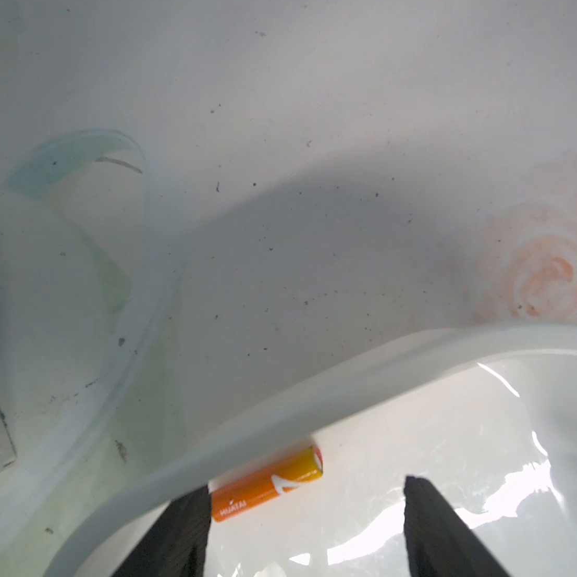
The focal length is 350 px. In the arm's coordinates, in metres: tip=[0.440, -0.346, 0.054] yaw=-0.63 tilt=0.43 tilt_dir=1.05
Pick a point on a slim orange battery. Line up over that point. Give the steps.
Slim orange battery: pixel (280, 478)
Going straight down, the gripper lands at: (312, 425)
Error right in the image ≈ -0.011 m
Error up in the image ≈ -0.017 m
Image right, in the arm's axes = (cos(yaw), sin(yaw)) = (cos(-0.63), sin(-0.63)) = (0.808, -0.589)
Image up, in the arm's axes = (-sin(yaw), cos(yaw)) = (0.589, 0.808)
Move = error right * image right + error up * image up = -0.011 * (0.808, -0.589) + (-0.017) * (0.589, 0.808) = (-0.019, -0.007) m
Target = tip + move = (0.440, -0.346) + (-0.019, -0.007) = (0.421, -0.353) m
Distance to move = sqrt((-0.019)^2 + (-0.007)^2) = 0.02025 m
Lined up to begin with (within 0.02 m)? 0.02025 >= 0.02, so no
